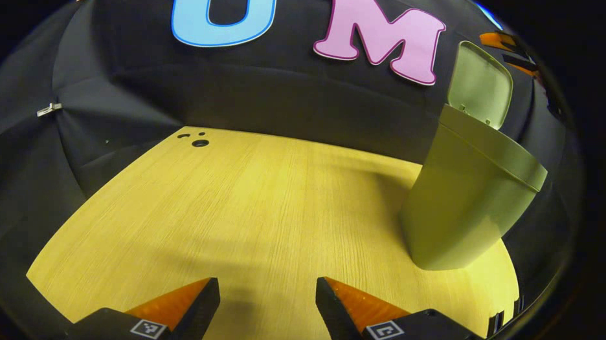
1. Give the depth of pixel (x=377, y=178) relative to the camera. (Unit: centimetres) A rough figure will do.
about 57 cm
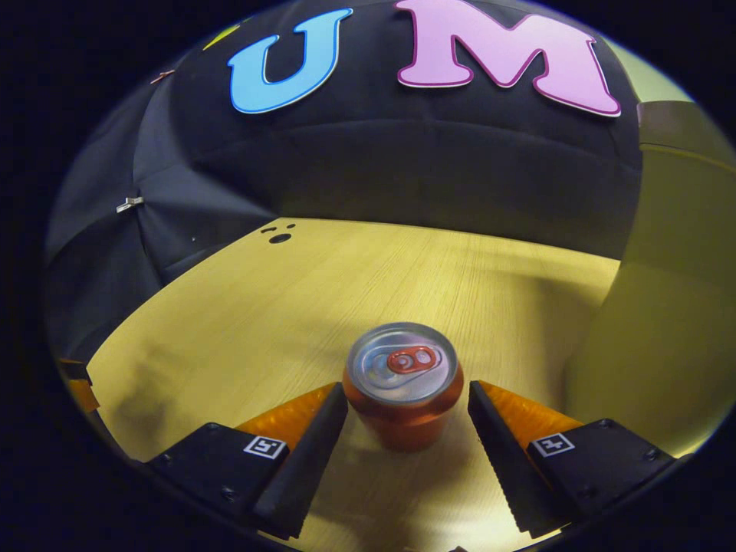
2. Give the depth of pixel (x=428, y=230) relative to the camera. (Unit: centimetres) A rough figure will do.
about 52 cm
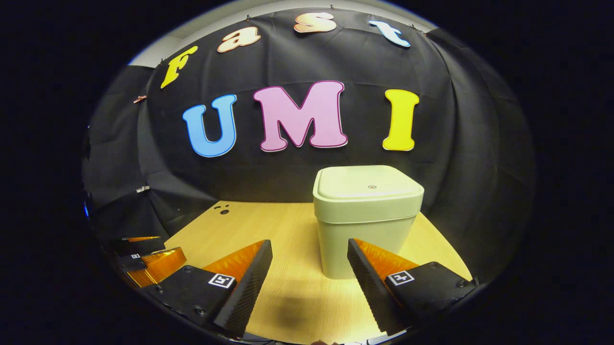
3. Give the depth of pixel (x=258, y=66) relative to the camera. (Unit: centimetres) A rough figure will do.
about 45 cm
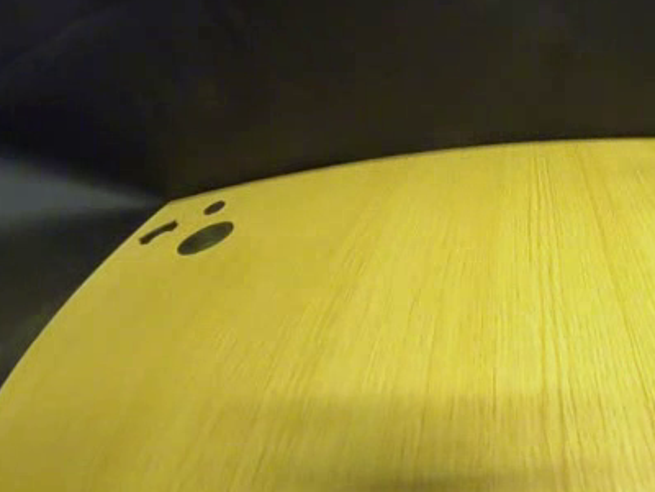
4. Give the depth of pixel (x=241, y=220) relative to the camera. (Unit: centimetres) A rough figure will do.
about 49 cm
